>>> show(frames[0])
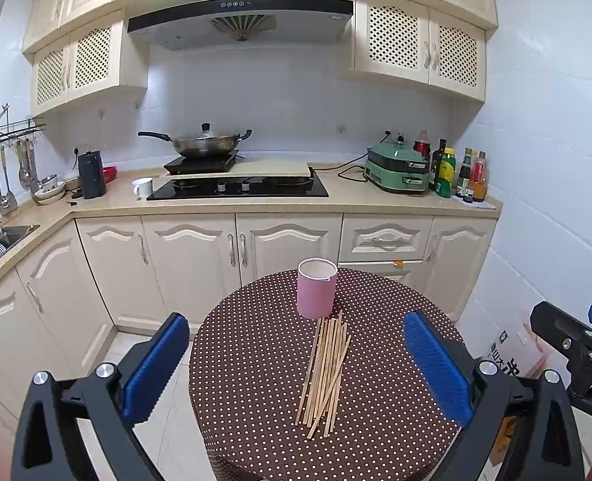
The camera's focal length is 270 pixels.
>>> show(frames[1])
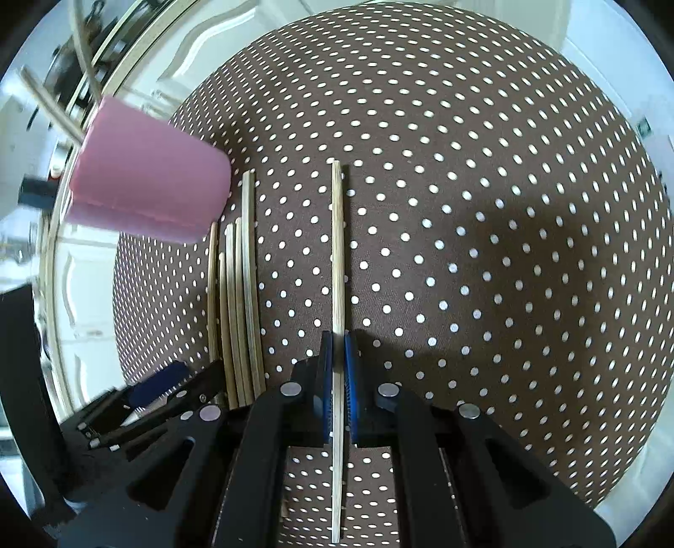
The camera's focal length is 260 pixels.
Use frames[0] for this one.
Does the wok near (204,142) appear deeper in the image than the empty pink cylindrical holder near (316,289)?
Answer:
yes
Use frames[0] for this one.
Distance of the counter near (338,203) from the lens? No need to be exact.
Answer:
99 cm
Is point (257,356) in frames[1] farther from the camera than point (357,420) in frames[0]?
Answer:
no
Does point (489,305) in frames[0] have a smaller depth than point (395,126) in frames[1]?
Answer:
no
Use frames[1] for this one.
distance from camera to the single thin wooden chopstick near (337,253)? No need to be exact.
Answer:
12 cm
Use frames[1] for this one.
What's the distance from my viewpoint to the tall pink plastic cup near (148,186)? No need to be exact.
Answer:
10 cm
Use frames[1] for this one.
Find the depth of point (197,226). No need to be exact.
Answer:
15 cm
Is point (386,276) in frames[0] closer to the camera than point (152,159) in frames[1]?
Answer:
no
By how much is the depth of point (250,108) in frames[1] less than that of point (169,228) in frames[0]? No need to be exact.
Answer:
84 cm
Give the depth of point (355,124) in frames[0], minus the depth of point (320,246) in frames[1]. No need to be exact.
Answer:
126 cm
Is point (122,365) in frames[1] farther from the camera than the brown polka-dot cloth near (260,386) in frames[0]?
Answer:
no
